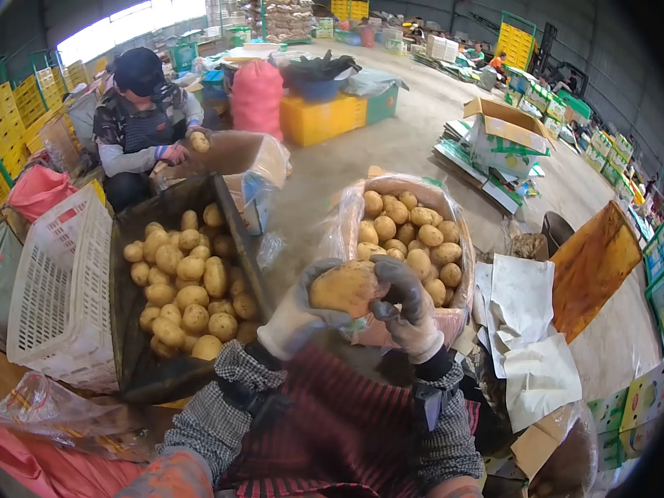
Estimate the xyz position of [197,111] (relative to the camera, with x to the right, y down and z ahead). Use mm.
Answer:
(-599, -636, 927)

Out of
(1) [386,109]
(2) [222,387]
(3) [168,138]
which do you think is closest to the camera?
(2) [222,387]

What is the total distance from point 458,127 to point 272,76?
4.492 feet

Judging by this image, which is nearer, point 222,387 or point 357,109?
point 222,387

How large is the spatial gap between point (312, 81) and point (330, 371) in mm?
1488

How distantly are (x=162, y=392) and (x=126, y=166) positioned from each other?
0.798m

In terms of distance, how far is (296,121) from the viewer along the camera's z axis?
1.412 meters

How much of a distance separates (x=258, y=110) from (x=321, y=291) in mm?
1240

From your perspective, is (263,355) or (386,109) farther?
(386,109)

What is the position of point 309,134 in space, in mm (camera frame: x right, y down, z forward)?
(-132, -721, 1492)

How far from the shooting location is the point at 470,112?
123.8cm

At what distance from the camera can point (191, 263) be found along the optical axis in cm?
59.8

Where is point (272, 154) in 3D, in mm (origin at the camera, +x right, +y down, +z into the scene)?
(-227, -373, 939)

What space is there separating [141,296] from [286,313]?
0.608m

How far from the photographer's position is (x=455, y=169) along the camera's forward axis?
148.1cm

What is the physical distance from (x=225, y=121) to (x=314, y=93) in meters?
0.758

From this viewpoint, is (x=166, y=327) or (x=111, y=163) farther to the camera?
(x=111, y=163)

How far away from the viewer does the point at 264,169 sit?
87.6 centimetres

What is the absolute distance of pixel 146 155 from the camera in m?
0.710

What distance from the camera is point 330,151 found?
1542 mm

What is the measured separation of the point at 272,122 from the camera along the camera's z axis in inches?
50.90

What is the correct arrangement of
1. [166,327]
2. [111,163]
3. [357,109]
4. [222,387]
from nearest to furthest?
[222,387]
[166,327]
[111,163]
[357,109]

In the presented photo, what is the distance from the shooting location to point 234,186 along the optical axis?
32.08 inches
